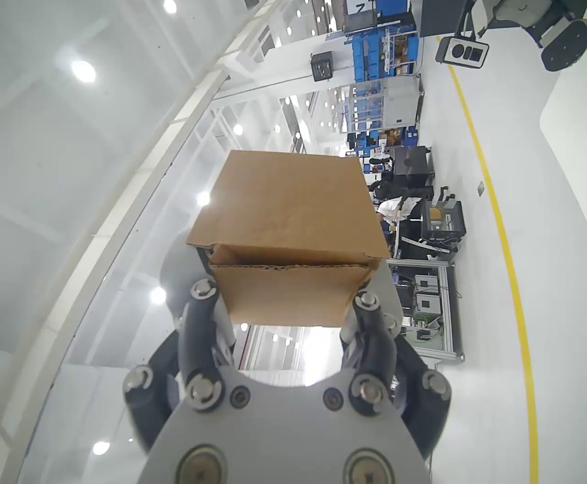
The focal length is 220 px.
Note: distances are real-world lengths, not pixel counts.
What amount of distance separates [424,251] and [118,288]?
4626 mm

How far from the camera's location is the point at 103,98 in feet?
11.104

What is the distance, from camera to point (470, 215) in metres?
2.339

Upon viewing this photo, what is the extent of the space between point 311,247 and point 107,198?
15.151 feet

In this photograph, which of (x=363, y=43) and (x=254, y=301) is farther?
(x=363, y=43)

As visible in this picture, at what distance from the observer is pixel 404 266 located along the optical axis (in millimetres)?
3014

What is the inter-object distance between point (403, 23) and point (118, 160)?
6981 mm

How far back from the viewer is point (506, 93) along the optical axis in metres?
1.621

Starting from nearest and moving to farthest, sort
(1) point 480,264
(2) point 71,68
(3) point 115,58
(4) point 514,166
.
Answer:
(4) point 514,166 < (1) point 480,264 < (2) point 71,68 < (3) point 115,58

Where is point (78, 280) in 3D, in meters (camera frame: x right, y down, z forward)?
(-2.845, 0.483, 2.836)

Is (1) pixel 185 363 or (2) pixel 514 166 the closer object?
(1) pixel 185 363

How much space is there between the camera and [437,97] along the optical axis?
12.013 ft

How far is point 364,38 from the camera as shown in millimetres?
5085

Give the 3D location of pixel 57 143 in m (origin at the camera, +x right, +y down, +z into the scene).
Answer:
(-3.309, -1.468, 2.888)

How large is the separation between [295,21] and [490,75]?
7129 millimetres

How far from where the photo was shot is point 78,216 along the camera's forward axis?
3183mm

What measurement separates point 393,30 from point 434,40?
1.919 metres

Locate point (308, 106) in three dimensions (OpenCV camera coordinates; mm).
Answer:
(790, -4856, 7553)

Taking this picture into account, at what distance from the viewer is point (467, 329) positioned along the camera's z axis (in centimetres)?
224.9

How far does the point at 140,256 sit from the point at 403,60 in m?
7.599

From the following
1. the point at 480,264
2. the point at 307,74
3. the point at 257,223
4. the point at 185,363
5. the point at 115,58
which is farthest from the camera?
the point at 307,74

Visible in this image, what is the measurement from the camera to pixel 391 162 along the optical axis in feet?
15.205

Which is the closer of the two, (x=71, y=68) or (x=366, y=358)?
(x=366, y=358)
